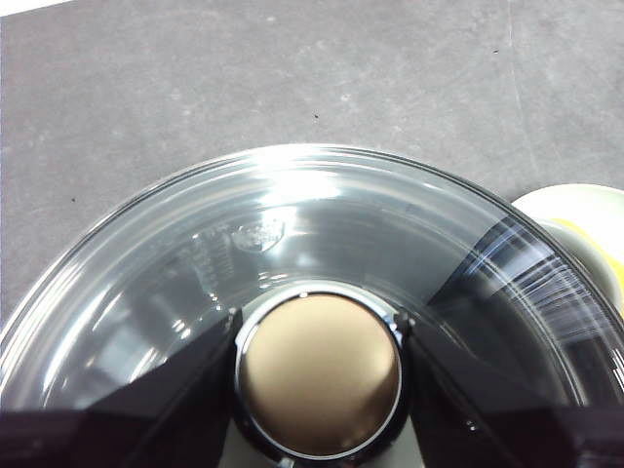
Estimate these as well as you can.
the spot at <75, 335> camera depth - 7 in
the spot at <230, 112> camera depth - 17 in
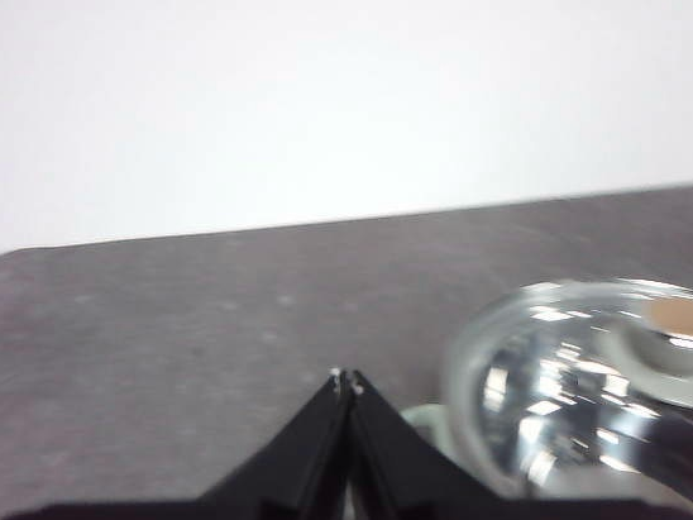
the spot at <226, 284> camera depth - 28 in
the spot at <66, 359> camera depth - 24 in
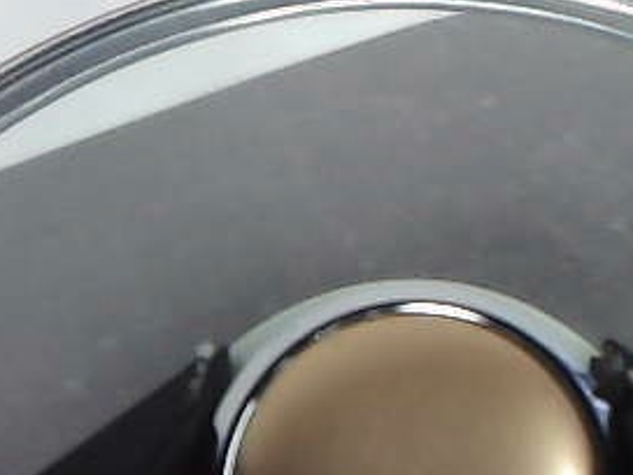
the spot at <136, 57> camera depth - 8 in
the spot at <94, 427> camera depth - 24 in
